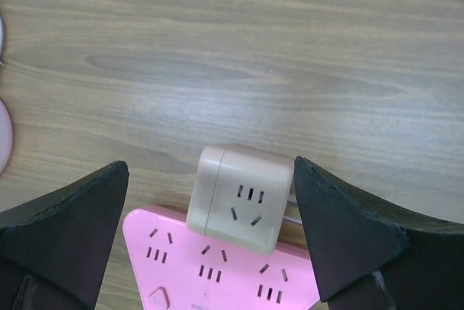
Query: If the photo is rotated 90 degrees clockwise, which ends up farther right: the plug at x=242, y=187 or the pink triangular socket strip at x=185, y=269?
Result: The plug.
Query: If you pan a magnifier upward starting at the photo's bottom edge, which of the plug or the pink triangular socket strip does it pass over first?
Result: The pink triangular socket strip.
